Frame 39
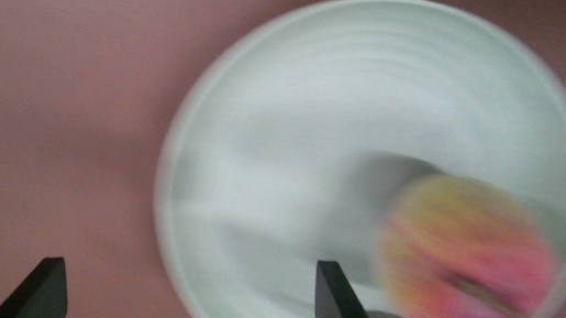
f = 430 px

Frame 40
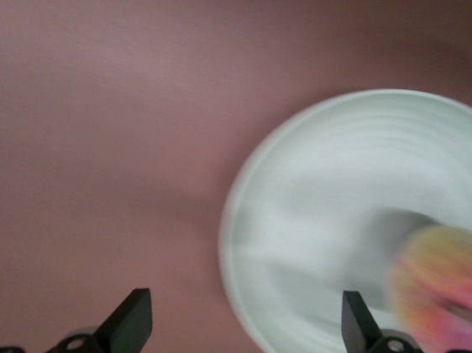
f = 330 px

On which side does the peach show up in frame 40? right
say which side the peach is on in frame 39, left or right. right
